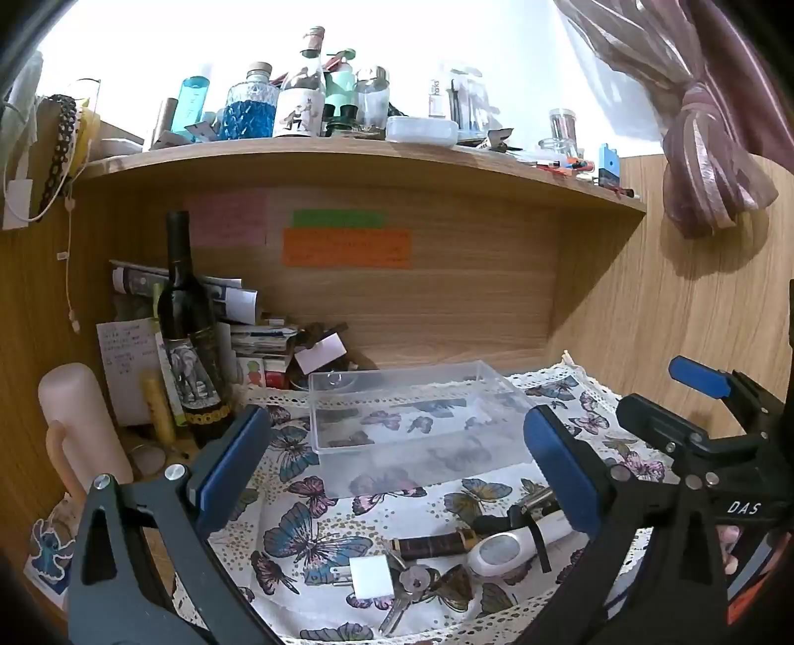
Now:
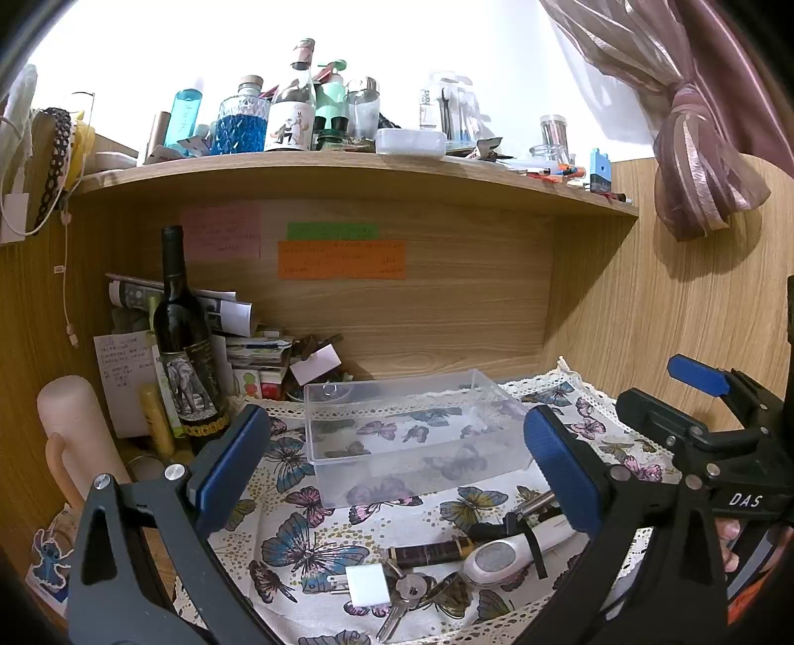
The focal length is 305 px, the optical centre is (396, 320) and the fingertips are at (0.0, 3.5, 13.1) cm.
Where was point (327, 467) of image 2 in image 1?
[331, 456]
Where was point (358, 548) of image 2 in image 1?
[361, 538]
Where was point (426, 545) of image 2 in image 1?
[429, 536]
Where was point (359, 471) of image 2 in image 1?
[362, 461]
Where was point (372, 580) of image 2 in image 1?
[375, 573]
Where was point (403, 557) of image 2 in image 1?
[406, 549]
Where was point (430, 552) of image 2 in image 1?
[434, 545]
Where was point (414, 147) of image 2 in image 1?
[425, 135]
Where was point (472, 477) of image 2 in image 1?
[476, 469]
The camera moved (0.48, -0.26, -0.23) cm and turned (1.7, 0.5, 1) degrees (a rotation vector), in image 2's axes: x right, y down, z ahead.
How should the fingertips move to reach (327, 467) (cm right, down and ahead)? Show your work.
Same point in image 1: (331, 456)
Lens distortion: too large to triangulate
Estimated depth ≈ 24.9 cm
Right of the camera ≈ -6.3 cm
Down from the camera ≈ 13.4 cm
Offset = (right, down, depth) - fingertips = (-6.3, 13.4, 24.9) - (0.0, 3.5, 13.1) = (-6.3, 9.9, 11.8) cm
Would closing now pinch that exact spot? no
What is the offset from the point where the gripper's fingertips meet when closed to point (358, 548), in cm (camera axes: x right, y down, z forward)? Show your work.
Same point in image 1: (361, 538)
Lens distortion: too large to triangulate
Estimated depth ≈ 22.2 cm
Right of the camera ≈ -3.6 cm
Down from the camera ≈ 21.0 cm
Offset = (right, down, depth) - fingertips = (-3.6, 21.0, 22.2) - (0.0, 3.5, 13.1) = (-3.6, 17.5, 9.1) cm
Would closing now pinch that exact spot? no
